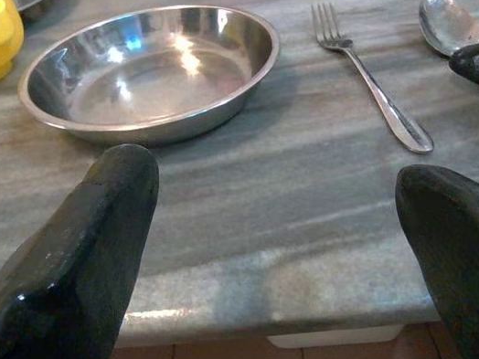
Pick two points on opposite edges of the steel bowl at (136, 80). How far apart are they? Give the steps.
Real span ≈ 15.2 cm
Opposite edges: (23, 103), (278, 52)
Apparent span = √((278 - 23)² + (103 - 52)²) = 260 px
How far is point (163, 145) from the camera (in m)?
0.213
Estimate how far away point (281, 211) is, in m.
0.178
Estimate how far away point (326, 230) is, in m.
0.168
